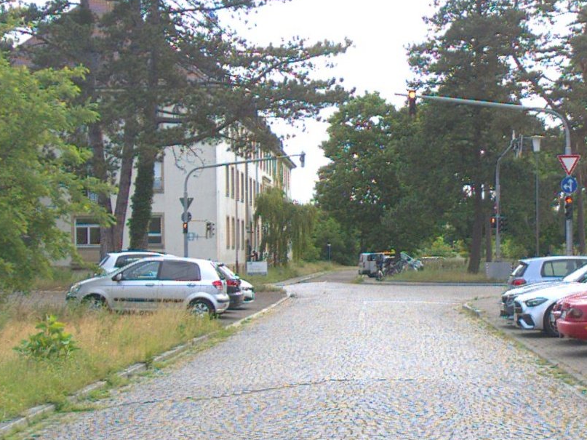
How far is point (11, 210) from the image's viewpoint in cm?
2517

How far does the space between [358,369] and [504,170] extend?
5255 centimetres

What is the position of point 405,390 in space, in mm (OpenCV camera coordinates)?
(1273, 1852, 13286)

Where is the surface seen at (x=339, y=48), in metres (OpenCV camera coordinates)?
(1.87, -6.62, 47.92)

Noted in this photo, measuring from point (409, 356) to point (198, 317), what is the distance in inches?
259

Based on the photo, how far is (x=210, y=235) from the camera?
6793 centimetres

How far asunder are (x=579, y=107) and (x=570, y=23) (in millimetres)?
7665

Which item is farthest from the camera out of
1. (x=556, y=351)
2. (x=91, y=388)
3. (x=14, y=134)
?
(x=14, y=134)

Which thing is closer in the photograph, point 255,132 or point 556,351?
point 556,351

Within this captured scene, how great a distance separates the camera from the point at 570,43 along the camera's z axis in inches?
2577

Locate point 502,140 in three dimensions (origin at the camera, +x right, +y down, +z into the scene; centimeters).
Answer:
(1270, -464, 7072)

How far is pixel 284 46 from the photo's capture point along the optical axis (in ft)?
158

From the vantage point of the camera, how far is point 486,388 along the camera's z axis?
13.4 m

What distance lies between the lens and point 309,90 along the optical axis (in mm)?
46863

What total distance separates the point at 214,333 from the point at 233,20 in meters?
30.1

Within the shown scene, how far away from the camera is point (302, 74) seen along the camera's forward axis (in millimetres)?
48067

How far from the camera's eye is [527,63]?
239 feet

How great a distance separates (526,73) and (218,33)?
22.9 metres

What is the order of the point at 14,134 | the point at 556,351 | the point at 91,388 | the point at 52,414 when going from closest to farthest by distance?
the point at 52,414 → the point at 91,388 → the point at 556,351 → the point at 14,134

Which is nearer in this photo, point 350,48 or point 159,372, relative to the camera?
point 159,372

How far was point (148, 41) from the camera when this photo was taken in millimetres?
45626

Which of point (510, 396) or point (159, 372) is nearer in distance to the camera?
point (510, 396)

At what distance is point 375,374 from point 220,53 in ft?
107
